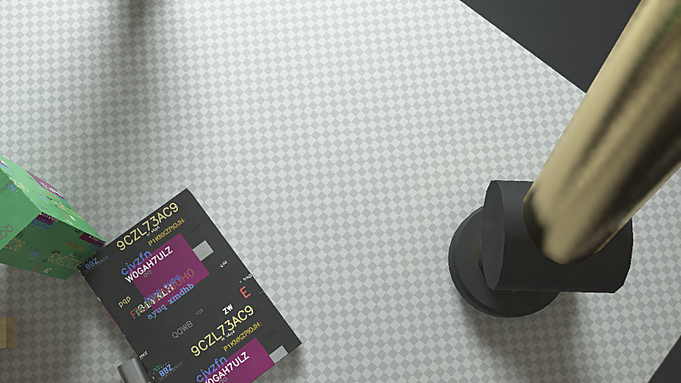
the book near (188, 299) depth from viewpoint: 80.3 cm
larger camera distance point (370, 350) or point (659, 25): point (370, 350)
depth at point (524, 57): 88.7 cm
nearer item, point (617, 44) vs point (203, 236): point (617, 44)
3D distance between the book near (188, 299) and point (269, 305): 9.0 cm
